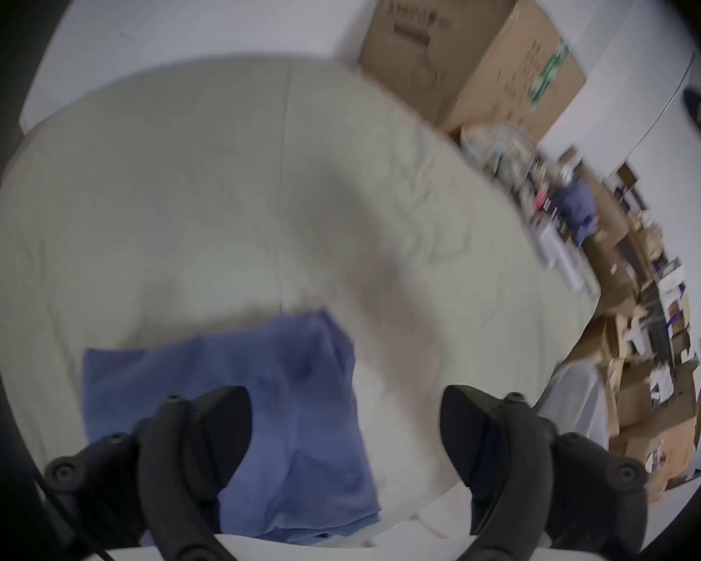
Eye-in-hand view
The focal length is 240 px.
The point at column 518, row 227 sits 42.9 cm from the camera.
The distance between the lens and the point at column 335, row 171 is 30.8 cm.
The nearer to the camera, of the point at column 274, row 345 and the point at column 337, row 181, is the point at column 274, row 345.
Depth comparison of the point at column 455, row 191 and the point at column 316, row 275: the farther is the point at column 455, row 191.
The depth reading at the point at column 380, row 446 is 17.7 cm.
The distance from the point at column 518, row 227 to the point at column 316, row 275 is 45.8 cm.
